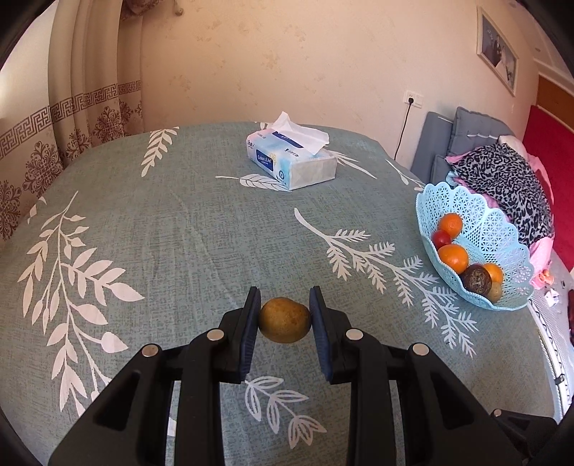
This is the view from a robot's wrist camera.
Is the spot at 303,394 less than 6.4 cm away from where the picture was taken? No
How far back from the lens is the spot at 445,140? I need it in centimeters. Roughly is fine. 114 cm
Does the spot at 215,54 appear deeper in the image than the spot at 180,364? Yes
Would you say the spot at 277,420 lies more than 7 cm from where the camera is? Yes
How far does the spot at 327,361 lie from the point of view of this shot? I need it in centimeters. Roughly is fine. 7 cm
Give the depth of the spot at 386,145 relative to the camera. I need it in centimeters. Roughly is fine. 124 cm
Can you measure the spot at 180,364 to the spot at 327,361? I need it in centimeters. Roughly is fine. 6 cm
